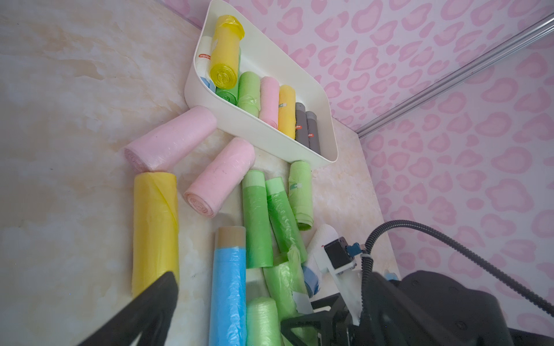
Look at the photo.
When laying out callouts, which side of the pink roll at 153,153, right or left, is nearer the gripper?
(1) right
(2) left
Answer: (1) right
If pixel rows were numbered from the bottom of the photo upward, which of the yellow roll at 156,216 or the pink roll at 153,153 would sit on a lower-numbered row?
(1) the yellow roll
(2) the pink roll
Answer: (1) the yellow roll
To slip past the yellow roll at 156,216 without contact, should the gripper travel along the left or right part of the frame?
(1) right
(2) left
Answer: (1) right
